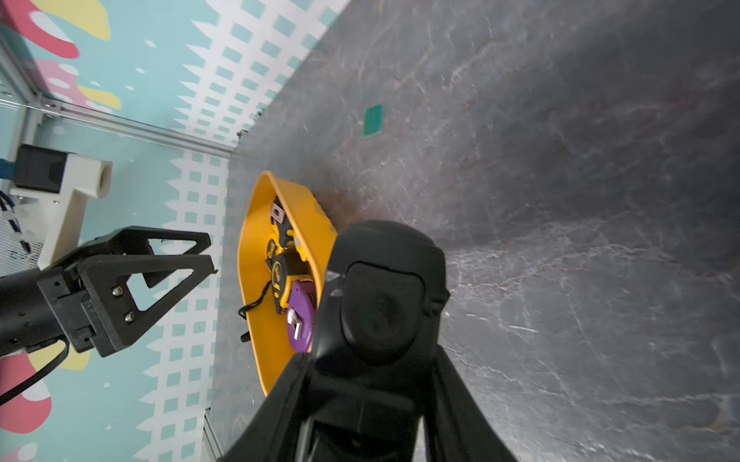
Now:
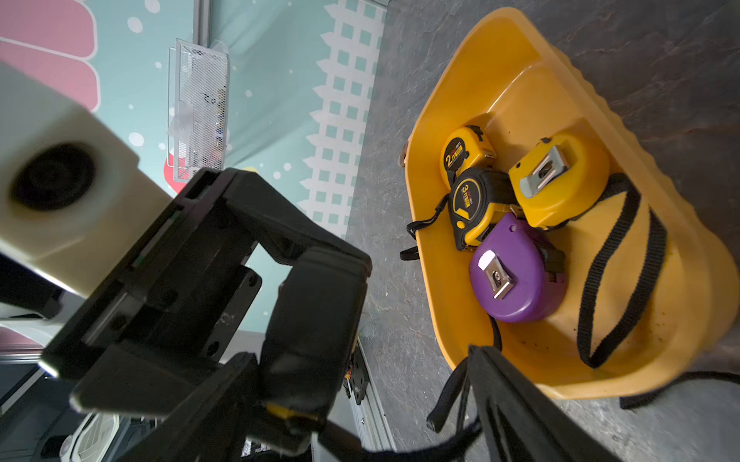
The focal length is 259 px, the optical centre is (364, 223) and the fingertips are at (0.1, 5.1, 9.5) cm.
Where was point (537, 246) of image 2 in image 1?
[310, 295]
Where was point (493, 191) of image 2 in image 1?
[287, 268]
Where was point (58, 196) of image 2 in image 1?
out of view
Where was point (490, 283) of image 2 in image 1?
[293, 330]
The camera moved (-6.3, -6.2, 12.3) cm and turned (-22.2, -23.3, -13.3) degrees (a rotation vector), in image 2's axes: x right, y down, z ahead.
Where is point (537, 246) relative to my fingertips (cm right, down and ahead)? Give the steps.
Same point in image 1: (310, 295)
Lens distortion: small
Without the rotation = (310, 295) rotated by (22.2, 23.3, 13.3) degrees = (414, 191)
Parallax in x = 414 − 537 = -123 px
Pixels from centre = 414 − 364 = 50 px
Depth = (focal length × move right − pixels from centre × move ahead) / parallax = (259 × (-6.3) − 50 × 12.3) / (-123) = (-1631.7 − 615) / (-123) = -2246.7 / (-123) = 18.3 cm
Right of the camera = (x − centre x) × depth / focal length = (537 − 364) × 18.3 / 259 = 12.2 cm
Down from the camera = (y − centre y) × depth / focal length = (246 − 223) × 18.3 / 259 = 1.6 cm
From the fingertips = (right, down, depth) − fingertips = (12.2, 1.6, 18.3) − (0.1, 5.1, 9.5) = (12.1, -3.5, 8.8) cm
Between the fingers? no
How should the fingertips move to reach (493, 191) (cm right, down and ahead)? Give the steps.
Same point in image 1: (287, 268)
Lens distortion: small
Without the rotation = (287, 268) rotated by (22.2, 23.3, 13.3) degrees = (398, 160)
Parallax in x = 398 − 493 = -95 px
Pixels from centre = 398 − 364 = 34 px
Depth = (focal length × move right − pixels from centre × move ahead) / parallax = (259 × (-6.3) − 34 × 12.3) / (-95) = (-1631.7 − 418.2) / (-95) = -2049.9 / (-95) = 21.6 cm
Right of the camera ≈ 10.7 cm
Down from the camera ≈ -2.5 cm
From the fingertips = (right, down, depth) − fingertips = (10.7, -2.5, 21.6) − (0.1, 5.1, 9.5) = (10.6, -7.6, 12.1) cm
Between the fingers? no
